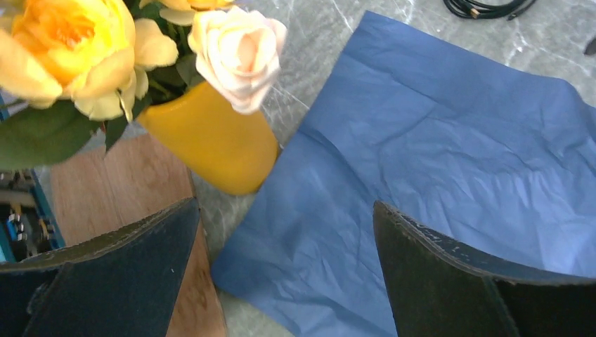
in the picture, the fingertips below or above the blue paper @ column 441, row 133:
below
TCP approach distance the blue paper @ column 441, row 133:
26 cm
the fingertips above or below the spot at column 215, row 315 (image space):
above
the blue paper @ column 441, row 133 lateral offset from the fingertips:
right by 23 cm
